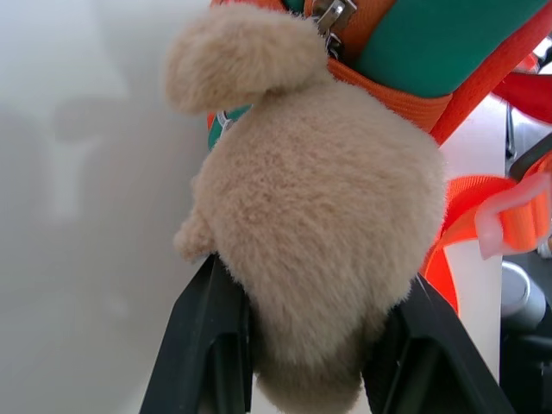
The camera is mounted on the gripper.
I want to know how far the spot at pixel (341, 374) is from the camera. Close to 2.7 in.
Find the depth of the tan plush charm located at (320, 216). 2.4 in.
Give the 3D distance separating the spot at pixel (75, 172) and the tan plush charm located at (320, 216). My estimate is 5.2 in.
